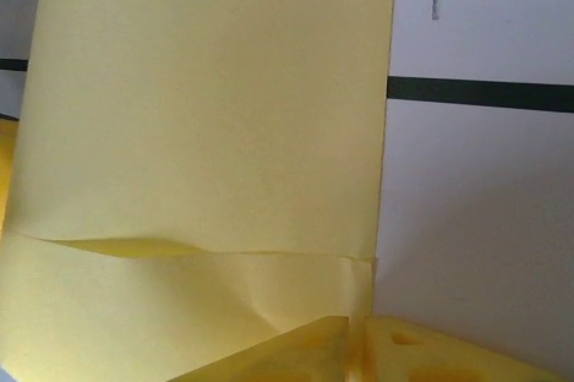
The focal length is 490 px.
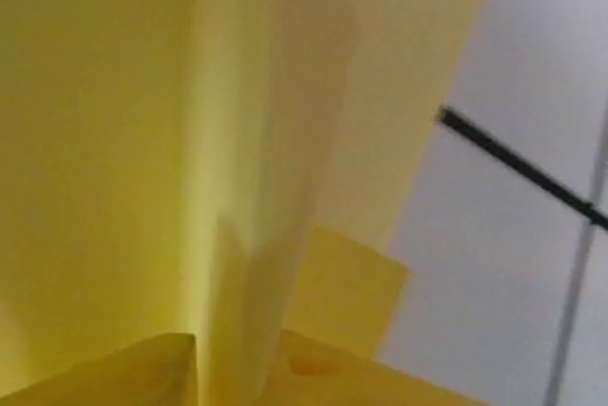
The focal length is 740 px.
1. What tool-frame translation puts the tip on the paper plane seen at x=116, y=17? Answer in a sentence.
Move 0.014 m left, 0.039 m up and 0.024 m forward.
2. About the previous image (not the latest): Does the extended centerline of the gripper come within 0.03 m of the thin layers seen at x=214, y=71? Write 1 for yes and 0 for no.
0
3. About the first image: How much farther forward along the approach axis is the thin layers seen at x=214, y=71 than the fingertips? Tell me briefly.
About 0.035 m, forward only.
